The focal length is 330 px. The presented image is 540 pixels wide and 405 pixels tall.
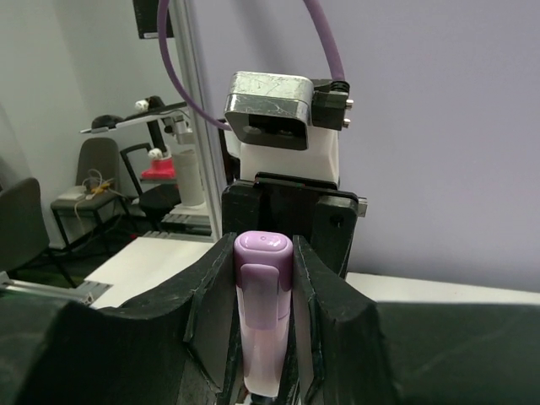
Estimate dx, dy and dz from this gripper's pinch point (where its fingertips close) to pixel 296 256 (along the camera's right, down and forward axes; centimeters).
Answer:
(1.2, 0.0, -3.4)

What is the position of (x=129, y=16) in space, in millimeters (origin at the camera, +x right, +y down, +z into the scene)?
(-960, -1192, 2126)

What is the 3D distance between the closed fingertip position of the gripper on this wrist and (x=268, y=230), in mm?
49

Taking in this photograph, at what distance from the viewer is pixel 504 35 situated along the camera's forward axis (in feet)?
1.708

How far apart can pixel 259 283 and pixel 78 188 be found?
2.893 meters

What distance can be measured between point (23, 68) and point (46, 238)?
1.195 m

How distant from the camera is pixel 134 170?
2.190 meters

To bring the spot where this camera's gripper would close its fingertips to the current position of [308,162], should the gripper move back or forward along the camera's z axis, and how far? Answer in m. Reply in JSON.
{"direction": "forward", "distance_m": 0.040}

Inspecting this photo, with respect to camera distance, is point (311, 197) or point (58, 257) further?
point (58, 257)

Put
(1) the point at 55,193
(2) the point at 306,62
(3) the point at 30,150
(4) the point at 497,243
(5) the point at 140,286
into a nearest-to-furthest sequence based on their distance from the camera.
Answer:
(2) the point at 306,62 → (4) the point at 497,243 → (5) the point at 140,286 → (3) the point at 30,150 → (1) the point at 55,193

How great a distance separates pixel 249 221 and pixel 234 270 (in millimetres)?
63

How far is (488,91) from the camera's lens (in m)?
0.561

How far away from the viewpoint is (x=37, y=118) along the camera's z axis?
2323 millimetres

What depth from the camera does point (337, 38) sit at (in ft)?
1.952

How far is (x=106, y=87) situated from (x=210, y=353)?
9.088 feet

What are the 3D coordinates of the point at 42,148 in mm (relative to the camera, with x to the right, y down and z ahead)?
(-1704, -378, 2377)

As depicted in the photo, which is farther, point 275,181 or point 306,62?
point 306,62

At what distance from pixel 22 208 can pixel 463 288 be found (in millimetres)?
1986

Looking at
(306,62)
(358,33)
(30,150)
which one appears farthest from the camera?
(30,150)

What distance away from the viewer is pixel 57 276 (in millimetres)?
2208

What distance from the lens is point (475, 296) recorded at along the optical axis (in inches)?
24.07

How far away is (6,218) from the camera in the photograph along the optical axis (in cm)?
157.9

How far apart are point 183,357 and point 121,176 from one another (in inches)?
113.16

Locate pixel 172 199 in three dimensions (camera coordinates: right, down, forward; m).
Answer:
(-0.504, -0.003, 1.589)

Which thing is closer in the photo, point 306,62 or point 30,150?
point 306,62

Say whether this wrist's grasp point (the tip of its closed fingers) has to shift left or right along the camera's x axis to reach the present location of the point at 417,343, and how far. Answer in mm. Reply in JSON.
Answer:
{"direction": "right", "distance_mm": 19}

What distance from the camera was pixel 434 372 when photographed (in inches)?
1.16
